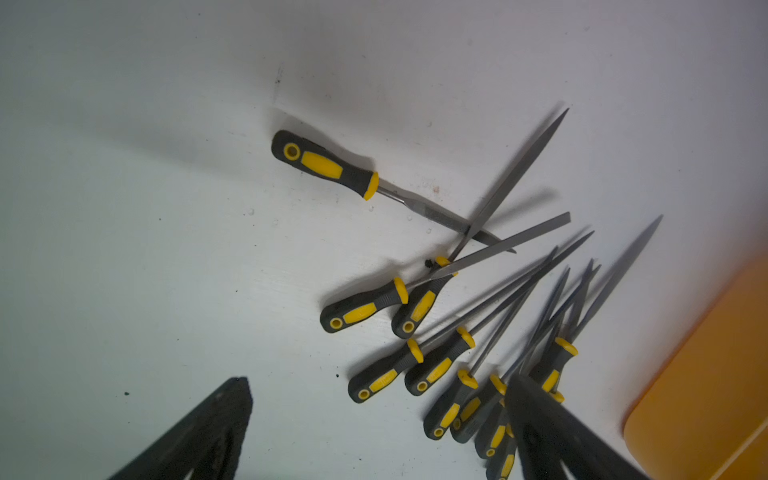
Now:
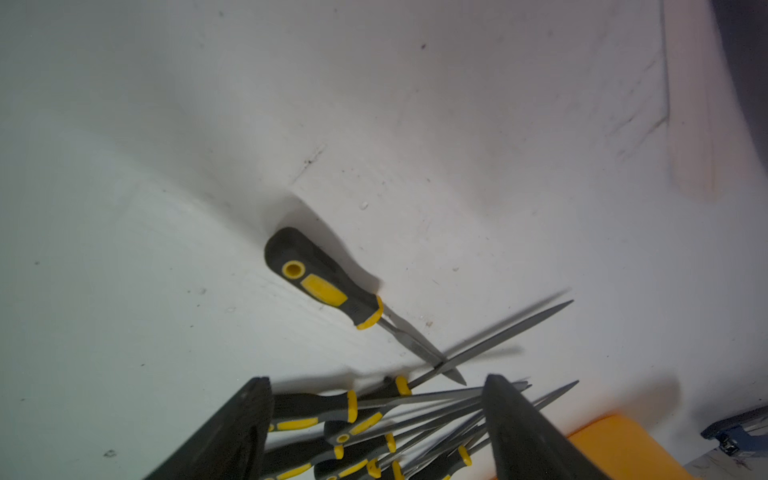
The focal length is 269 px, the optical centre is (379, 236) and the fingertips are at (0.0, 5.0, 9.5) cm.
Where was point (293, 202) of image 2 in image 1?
[281, 115]
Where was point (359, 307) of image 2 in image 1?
[357, 177]
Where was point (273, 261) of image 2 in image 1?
[275, 149]
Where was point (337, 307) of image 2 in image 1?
[339, 181]
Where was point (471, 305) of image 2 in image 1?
[465, 156]
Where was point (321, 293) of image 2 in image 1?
[320, 169]
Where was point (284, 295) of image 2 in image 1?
[304, 196]
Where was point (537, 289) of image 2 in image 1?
[524, 117]
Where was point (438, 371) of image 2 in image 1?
[468, 237]
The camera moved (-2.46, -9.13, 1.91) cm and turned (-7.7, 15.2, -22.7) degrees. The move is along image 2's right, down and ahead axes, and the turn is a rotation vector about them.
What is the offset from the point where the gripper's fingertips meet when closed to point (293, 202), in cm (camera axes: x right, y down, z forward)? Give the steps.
Match in image 1: (281, 115)
Lens distortion: small
Without the rotation = (281, 115) rotated by (7.7, -15.2, 22.7) degrees = (256, -2)
Disparity in y = -2 - 202 = -204 px
Pixels from centre = -2 - 236 = -238 px
Depth = (focal length * move down - pixels from centre * move ahead) / disparity = (269 * (-9.13) - (-238) * 1.91) / (-204) = (-2455.97 - (-454.58)) / (-204) = -2001.39 / (-204) = 9.8 cm
Right of the camera = (x - centre x) * depth / focal length = (293 - 379) * 9.8 / 269 = -3.1 cm
Down from the camera = (y - centre y) * depth / focal length = (202 - 236) * 9.8 / 269 = -1.2 cm
From the fingertips = (right, down, depth) - fingertips = (-3.1, -1.2, 9.8) - (0.0, 5.0, 9.5) = (-3.1, -6.2, 0.3) cm
Is that point where the fingertips would close? no
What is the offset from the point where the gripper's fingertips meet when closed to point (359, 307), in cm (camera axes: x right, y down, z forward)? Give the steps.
Match in image 1: (357, 177)
Lens distortion: small
Without the rotation = (357, 177) rotated by (7.7, -15.2, 22.7) degrees = (316, 116)
Disparity in y = 116 - 307 = -191 px
Pixels from centre = 116 - 236 = -120 px
Depth = (focal length * move down - pixels from centre * move ahead) / disparity = (269 * (-9.13) - (-120) * 1.91) / (-191) = (-2455.97 - (-229.2)) / (-191) = -2226.77 / (-191) = 11.7 cm
Right of the camera ~ -0.9 cm
Down from the camera ~ 2.9 cm
From the fingertips = (right, down, depth) - fingertips = (-0.9, 2.9, 11.7) - (0.0, 5.0, 9.5) = (-0.9, -2.1, 2.2) cm
Is that point where the fingertips would close? no
